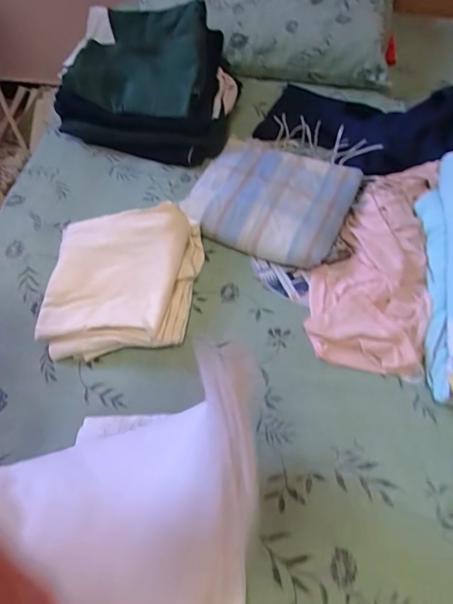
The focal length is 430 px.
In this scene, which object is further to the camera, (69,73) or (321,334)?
(69,73)

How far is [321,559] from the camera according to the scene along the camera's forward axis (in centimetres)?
50.7

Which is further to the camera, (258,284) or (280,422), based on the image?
(258,284)

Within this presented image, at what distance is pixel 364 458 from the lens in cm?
57.0

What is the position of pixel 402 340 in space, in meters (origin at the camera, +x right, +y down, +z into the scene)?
(0.253, 0.056, 0.615)

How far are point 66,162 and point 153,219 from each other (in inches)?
11.15

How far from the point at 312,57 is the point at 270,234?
436 millimetres

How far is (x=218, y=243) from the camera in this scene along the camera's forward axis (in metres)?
0.732

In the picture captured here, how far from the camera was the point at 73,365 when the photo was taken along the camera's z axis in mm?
634

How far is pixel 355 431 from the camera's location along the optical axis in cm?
58.7

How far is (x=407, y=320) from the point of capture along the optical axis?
2.138ft

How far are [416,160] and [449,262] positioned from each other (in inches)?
9.35

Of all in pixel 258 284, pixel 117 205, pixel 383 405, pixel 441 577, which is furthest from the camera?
pixel 117 205

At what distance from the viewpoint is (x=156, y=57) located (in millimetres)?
773

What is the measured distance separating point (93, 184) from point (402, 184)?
1.827ft

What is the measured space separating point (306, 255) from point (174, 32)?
1.529ft

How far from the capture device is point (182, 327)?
657 millimetres

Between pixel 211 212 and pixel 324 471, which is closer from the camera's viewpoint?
pixel 324 471

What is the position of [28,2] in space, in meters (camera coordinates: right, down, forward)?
(-0.553, -0.835, 1.198)

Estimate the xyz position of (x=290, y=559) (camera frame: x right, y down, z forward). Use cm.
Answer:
(7.5, 30.5, 50.8)

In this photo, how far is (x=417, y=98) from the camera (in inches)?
39.82

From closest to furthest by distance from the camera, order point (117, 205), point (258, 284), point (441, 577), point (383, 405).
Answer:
point (441, 577)
point (383, 405)
point (258, 284)
point (117, 205)

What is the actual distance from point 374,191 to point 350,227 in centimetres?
8.6
